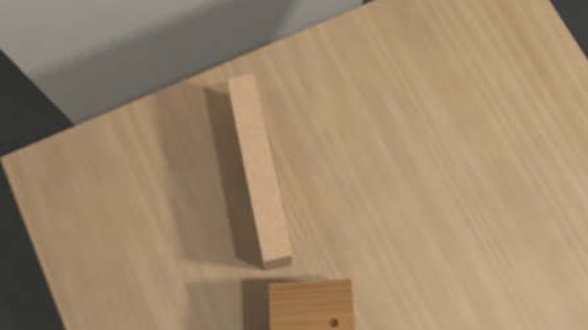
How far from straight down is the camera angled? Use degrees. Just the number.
16
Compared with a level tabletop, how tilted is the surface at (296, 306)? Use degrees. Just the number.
0
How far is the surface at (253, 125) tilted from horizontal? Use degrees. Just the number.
0
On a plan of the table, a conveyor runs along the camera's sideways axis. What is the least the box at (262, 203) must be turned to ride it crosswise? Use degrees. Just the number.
15
